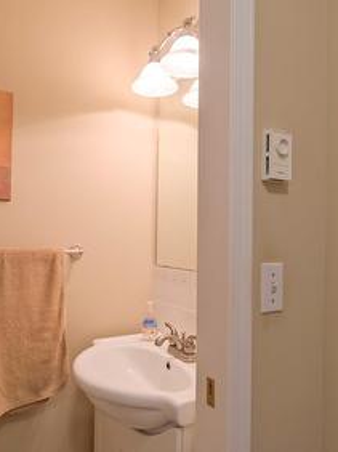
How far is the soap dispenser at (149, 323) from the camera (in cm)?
187.3
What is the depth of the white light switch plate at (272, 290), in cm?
87.9
